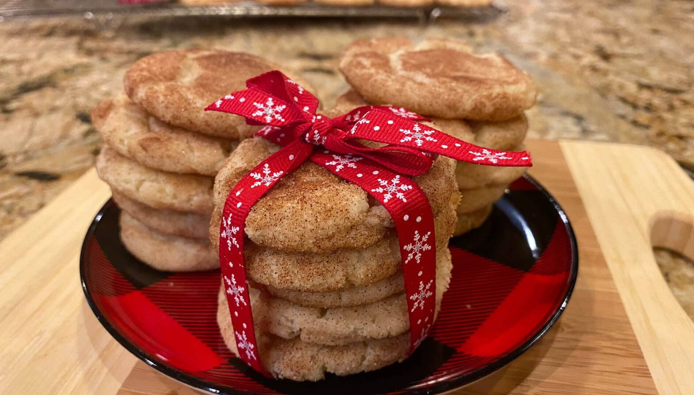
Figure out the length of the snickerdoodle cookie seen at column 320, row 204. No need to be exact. 7 centimetres
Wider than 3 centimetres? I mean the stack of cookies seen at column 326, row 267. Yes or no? yes
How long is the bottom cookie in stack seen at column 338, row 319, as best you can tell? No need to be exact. 7 centimetres
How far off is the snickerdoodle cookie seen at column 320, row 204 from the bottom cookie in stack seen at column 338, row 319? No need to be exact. 4 centimetres
